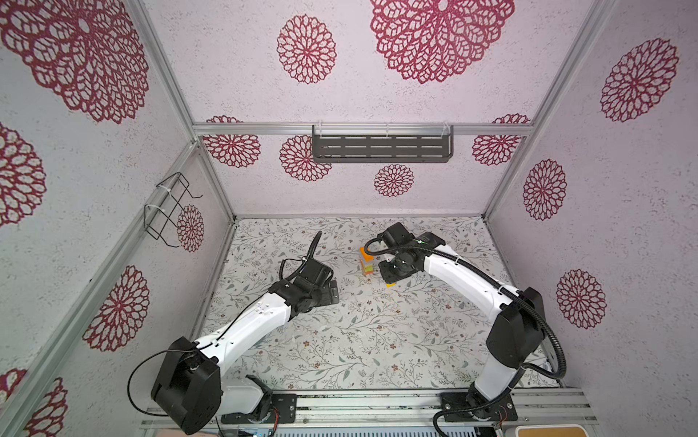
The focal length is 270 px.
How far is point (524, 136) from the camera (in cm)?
97.3
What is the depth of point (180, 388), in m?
0.433
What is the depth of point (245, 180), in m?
1.130
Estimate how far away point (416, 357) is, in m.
0.850
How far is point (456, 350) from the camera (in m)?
0.859
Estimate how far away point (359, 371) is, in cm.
82.2
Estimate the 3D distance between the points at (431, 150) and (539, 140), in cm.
38.4
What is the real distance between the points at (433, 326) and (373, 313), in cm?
20.8
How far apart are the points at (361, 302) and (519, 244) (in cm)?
67.9
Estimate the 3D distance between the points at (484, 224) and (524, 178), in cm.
26.0
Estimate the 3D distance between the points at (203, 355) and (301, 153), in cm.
80.6
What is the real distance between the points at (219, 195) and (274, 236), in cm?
29.3
